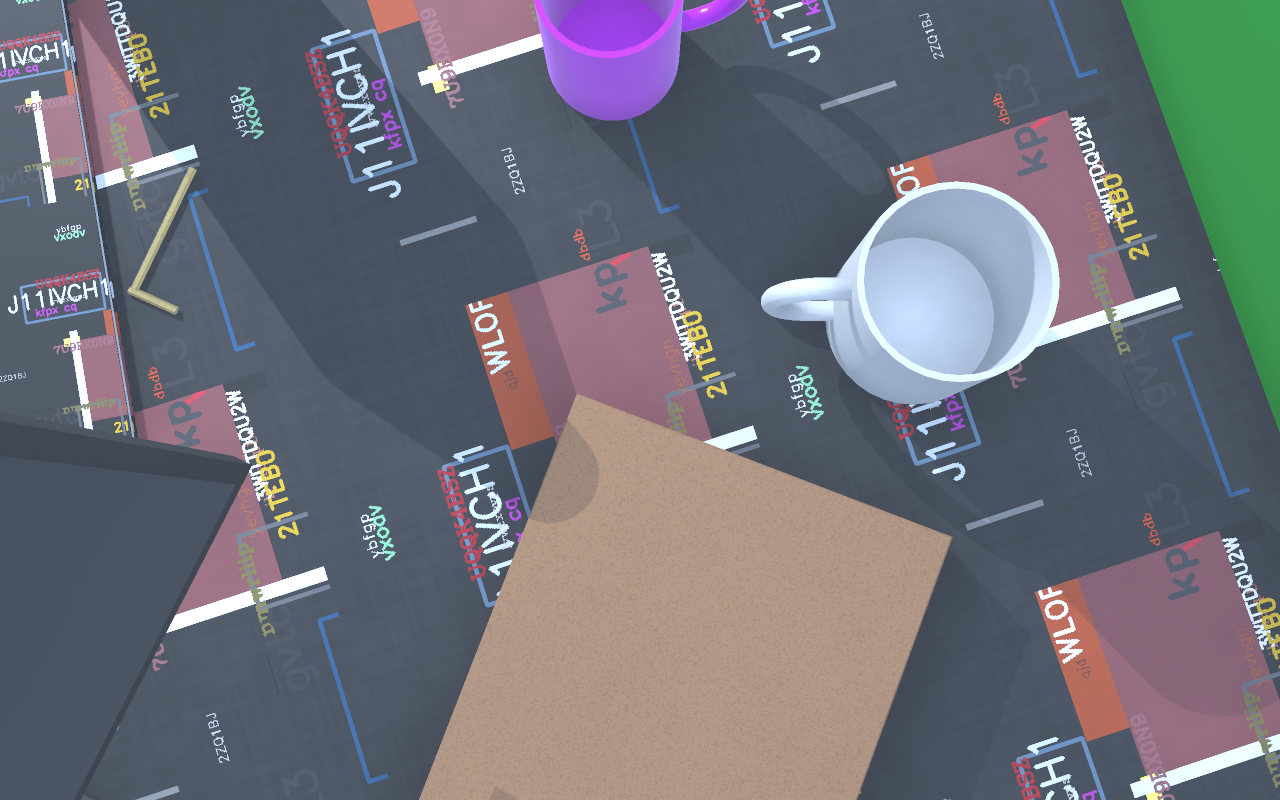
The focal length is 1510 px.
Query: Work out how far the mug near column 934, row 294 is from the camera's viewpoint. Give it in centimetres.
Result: The mug near column 934, row 294 lies at roughly 75.2 centimetres from the camera.
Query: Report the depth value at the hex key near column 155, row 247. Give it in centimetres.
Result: In camera coordinates, the hex key near column 155, row 247 has a depth of 75.5 centimetres.
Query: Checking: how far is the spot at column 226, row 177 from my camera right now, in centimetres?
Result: From the lens, the spot at column 226, row 177 is about 76.2 centimetres away.
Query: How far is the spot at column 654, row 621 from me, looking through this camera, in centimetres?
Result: The camera sees the spot at column 654, row 621 at a depth of 70.5 centimetres.
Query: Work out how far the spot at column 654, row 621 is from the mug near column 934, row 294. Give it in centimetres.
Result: The distance of the spot at column 654, row 621 from the mug near column 934, row 294 is about 21.4 centimetres.
